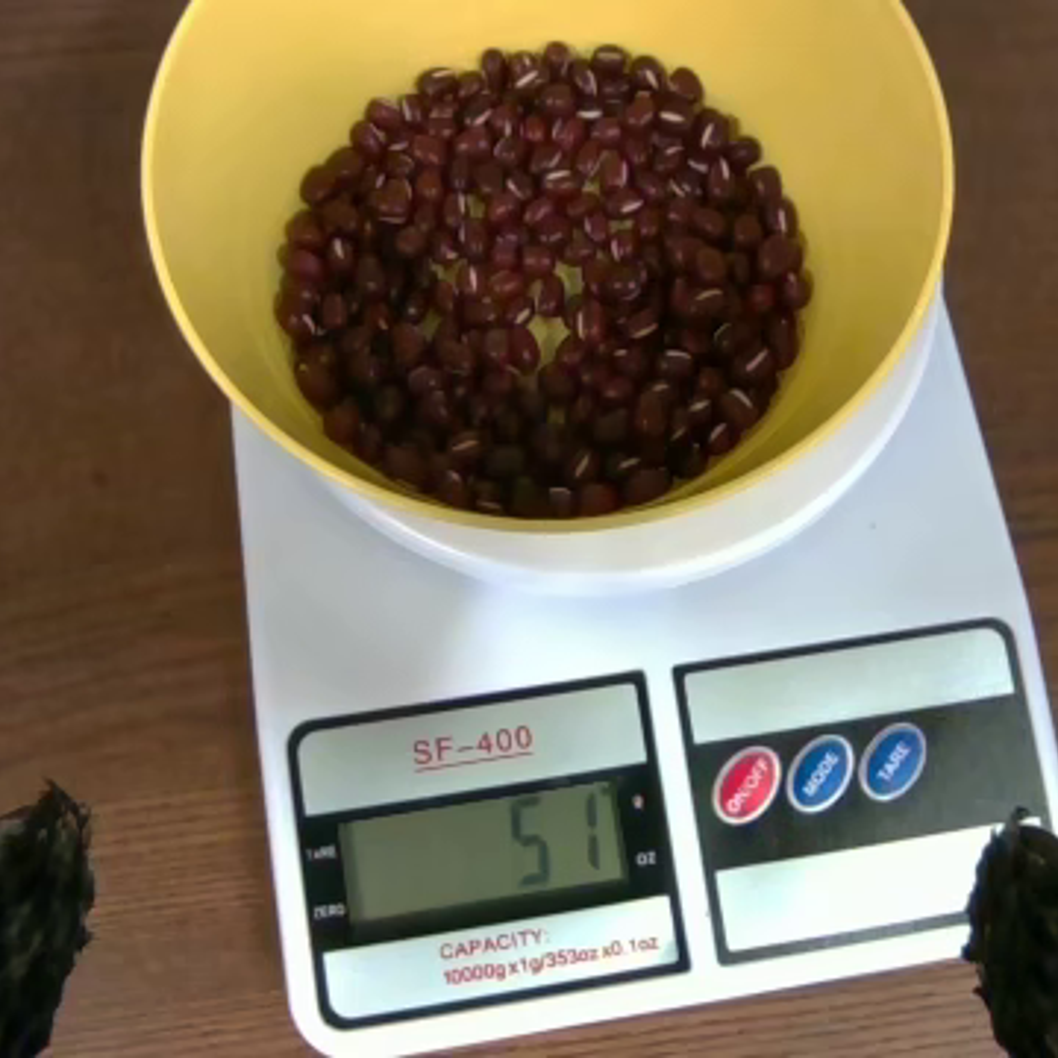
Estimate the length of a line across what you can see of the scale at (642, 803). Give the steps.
Actual size ~ 15.1 cm
Edges: (259, 742), (1029, 626)
Size in pixels = sqrt((1029 - 259)**2 + (742 - 626)**2) = 779 px
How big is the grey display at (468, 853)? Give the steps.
Actual size ~ 5.1 cm
Edges: (345, 874), (617, 829)
Size in pixels = sqrt((617 - 345)**2 + (874 - 829)**2) = 276 px
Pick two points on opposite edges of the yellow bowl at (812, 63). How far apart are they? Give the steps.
Actual size ~ 11.3 cm
Edges: (157, 265), (938, 265)
Size in pixels = 938 - 157 = 781 px
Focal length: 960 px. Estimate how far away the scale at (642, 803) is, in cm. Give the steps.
Depth = focal length * actual size / size in pixels = 960 * 15.1 / 779 = 18.6 cm
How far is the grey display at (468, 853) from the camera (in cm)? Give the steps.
Depth = focal length * actual size / size in pixels = 960 * 5.1 / 276 = 17.7 cm
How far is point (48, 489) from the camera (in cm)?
21.2
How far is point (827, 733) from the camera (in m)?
0.183
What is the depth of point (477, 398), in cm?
17.2
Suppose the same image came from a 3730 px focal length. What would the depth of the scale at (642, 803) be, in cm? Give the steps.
Depth = focal length * actual size / size in pixels = 3730 * 15.1 / 779 = 72.3 cm
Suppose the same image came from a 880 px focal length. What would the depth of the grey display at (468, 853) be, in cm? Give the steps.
Depth = focal length * actual size / size in pixels = 880 * 5.1 / 276 = 16.3 cm
